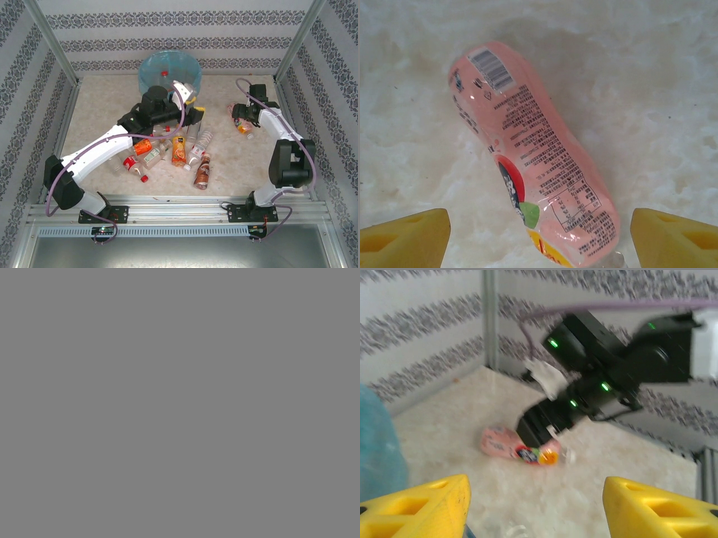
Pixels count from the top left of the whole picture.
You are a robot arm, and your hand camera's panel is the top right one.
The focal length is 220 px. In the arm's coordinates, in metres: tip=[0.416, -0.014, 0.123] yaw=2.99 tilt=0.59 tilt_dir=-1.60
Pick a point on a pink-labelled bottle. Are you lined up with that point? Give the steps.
Pink-labelled bottle: pixel (528, 151)
Going straight down, the gripper lands at: (545, 202)
Error right in the picture ≈ -0.012 m
Error up in the picture ≈ 0.033 m
Picture right, in the arm's axes = (cos(yaw), sin(yaw)) = (cos(2.99), sin(2.99)) = (-0.989, 0.151)
Picture up, in the arm's axes = (-sin(yaw), cos(yaw)) = (-0.151, -0.989)
Move = error right × picture right + error up × picture up = -0.012 × (-0.989, 0.151) + 0.033 × (-0.151, -0.989) = (0.007, -0.034) m
Target = tip + move = (0.416, -0.014) + (0.007, -0.034) = (0.423, -0.048) m
Length of the move = √(0.007² + (-0.034)²) = 0.035 m
Lined up (within 0.02 m)? 0.035 ≥ 0.02, so no
